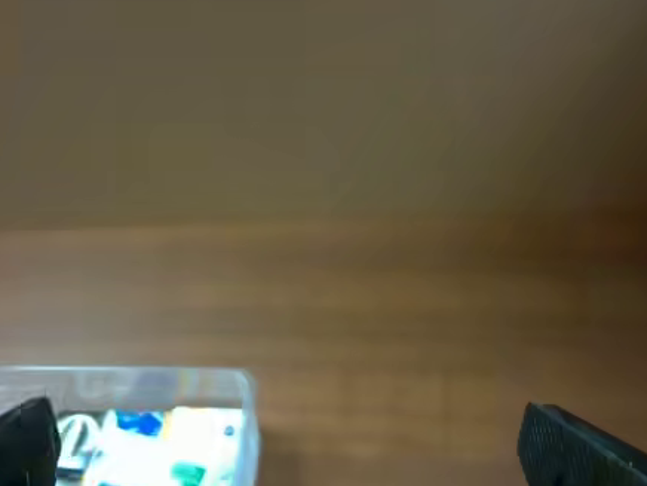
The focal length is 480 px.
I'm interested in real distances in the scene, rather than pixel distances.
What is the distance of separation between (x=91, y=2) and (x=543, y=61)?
1.823 ft

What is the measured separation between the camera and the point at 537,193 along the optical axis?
28.91 inches

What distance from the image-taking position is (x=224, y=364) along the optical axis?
588 millimetres

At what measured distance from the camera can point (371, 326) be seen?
2.017 ft

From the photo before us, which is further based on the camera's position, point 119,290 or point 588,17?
point 119,290

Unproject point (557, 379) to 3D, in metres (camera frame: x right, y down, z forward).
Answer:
(0.257, 0.151, 0.540)

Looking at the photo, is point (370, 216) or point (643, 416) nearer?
point (643, 416)

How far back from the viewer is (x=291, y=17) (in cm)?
57.3

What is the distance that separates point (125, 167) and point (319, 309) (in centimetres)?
37.4

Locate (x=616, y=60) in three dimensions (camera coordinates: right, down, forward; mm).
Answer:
(354, -221, 596)

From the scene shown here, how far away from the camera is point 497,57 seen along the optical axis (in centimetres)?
59.8

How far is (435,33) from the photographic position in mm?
581

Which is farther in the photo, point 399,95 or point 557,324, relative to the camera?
point 399,95

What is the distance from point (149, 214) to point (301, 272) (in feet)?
0.957

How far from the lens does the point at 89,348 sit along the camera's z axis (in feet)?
2.045

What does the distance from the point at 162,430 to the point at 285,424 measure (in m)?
0.130

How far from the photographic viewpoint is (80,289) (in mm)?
712

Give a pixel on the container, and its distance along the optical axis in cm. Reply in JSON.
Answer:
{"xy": [233, 390], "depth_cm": 47.4}
